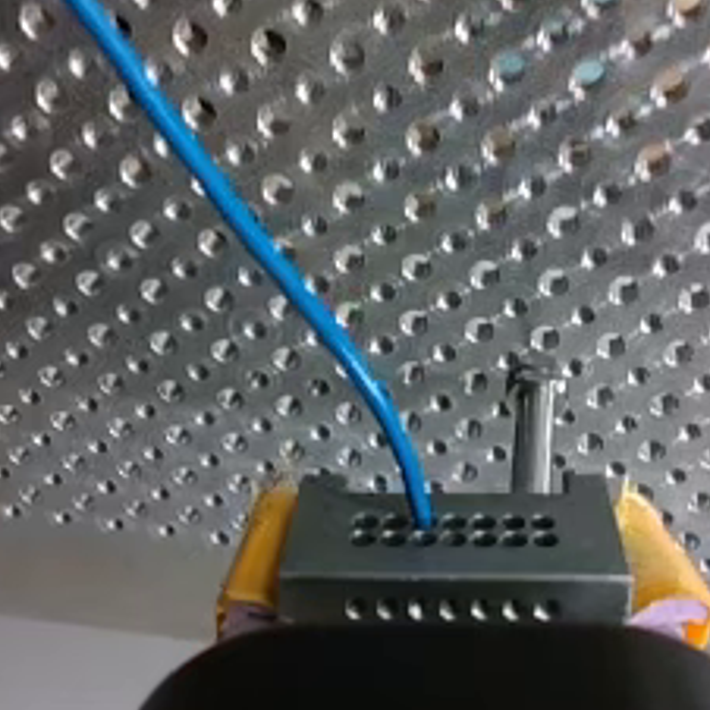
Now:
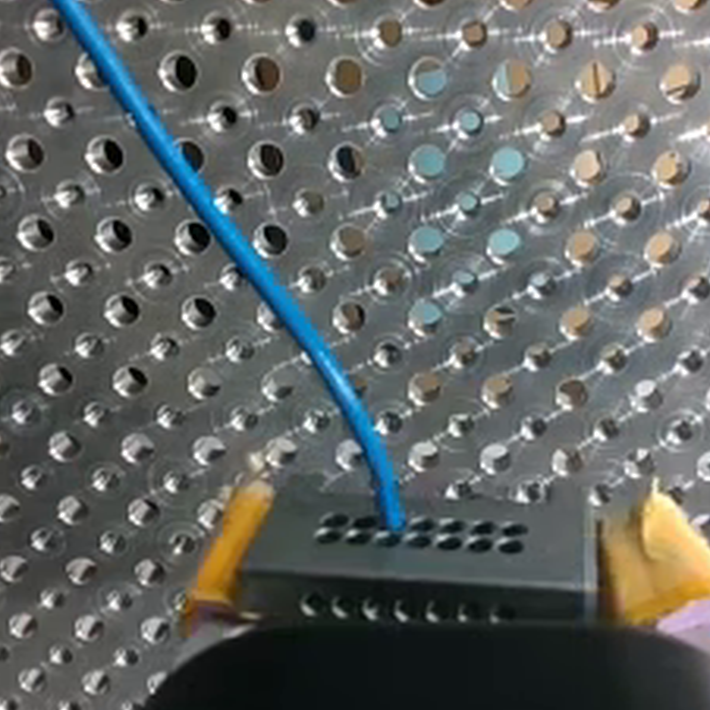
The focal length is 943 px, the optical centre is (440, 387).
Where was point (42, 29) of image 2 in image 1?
out of view
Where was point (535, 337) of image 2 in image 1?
[595, 237]
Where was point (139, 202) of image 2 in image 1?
[223, 79]
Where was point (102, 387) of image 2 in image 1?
[187, 244]
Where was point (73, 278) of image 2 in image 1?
[160, 144]
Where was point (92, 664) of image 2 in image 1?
[179, 463]
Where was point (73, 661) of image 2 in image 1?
[163, 459]
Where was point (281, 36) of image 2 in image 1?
out of view
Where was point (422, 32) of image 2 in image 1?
out of view
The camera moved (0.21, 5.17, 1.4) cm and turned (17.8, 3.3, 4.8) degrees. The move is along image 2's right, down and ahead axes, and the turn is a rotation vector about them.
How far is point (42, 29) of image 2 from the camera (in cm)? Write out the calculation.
Match in image 1: out of view, so can't triangulate
Depth ~ 22.8 cm
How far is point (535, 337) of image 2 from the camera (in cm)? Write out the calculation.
Match in image 1: (595, 237)
Lens distortion: small
With the camera's turn undone = (595, 237) rotated by (-17.8, -3.3, -4.8) degrees = (538, 522)
Parallax in y = 522 - 337 = 185 px
Pixels from centre = 522 - 387 = 135 px
Depth = (focal length * move down - pixels from centre * move ahead) / parallax = (943 * 5.17 - 135 * 1.4) / 185 = (4875.31 - 189) / 185 = 4686.31 / 185 = 25.3 cm
